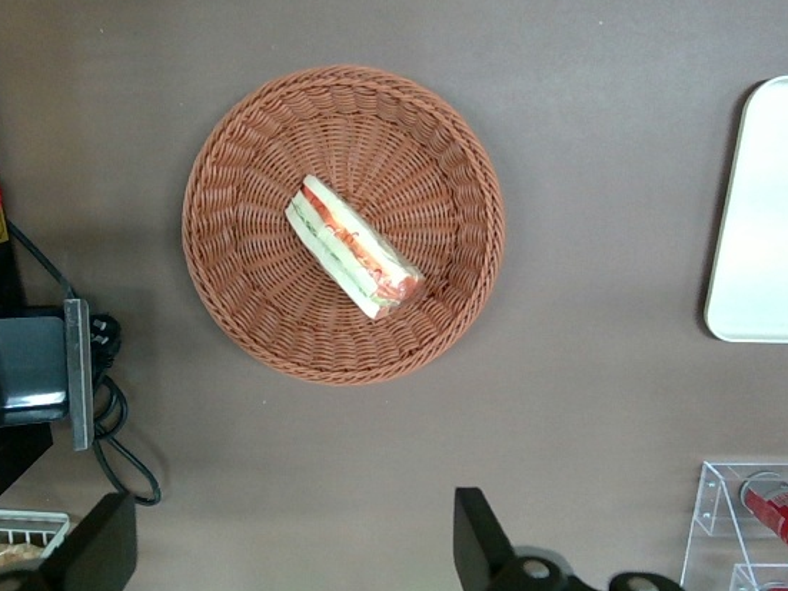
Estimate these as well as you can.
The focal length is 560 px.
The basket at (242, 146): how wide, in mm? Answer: approx. 291 millimeters
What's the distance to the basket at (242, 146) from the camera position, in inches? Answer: approx. 19.9 inches
